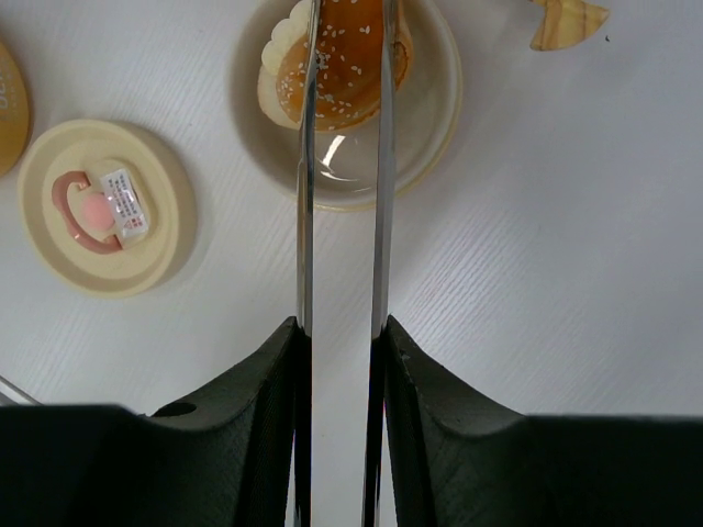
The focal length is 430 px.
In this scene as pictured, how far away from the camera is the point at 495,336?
26.8cm

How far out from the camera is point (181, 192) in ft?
0.875

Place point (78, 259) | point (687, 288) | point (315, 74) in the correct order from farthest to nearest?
point (78, 259) > point (687, 288) > point (315, 74)

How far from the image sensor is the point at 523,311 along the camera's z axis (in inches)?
10.32

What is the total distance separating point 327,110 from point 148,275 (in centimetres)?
16.9

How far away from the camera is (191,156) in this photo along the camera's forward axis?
0.891 feet

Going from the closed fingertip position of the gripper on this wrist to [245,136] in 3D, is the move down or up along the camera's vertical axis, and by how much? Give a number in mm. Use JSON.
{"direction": "up", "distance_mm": 85}

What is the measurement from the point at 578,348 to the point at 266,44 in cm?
24.3

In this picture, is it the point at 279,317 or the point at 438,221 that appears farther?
the point at 279,317

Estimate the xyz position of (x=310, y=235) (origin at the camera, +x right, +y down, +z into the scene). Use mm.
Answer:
(-25, -20, 267)

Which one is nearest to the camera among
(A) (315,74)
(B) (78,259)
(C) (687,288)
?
(A) (315,74)

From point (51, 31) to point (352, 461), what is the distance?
1.131 feet

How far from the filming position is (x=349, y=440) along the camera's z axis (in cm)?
30.1

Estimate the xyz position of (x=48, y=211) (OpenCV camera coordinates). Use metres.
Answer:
(-0.201, -0.037, 0.283)

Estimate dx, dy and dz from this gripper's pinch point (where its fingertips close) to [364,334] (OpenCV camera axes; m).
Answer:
(0.012, 0.024, 0.132)

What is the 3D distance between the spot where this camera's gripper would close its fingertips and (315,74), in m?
0.102

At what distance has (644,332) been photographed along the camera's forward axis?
254 mm

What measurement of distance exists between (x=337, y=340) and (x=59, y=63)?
251 mm

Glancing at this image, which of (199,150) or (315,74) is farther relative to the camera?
(199,150)

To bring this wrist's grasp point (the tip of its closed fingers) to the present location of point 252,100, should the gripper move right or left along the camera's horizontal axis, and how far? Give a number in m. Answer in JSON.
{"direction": "left", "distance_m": 0.047}

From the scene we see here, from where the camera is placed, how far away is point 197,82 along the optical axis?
0.260 m

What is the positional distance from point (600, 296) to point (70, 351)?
0.368m

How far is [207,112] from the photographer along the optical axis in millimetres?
264

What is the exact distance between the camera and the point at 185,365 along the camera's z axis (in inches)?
12.13

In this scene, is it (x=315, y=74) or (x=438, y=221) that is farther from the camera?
(x=438, y=221)

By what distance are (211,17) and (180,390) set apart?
0.249 meters

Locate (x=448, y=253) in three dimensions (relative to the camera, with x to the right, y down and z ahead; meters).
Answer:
(0.059, -0.009, 0.261)
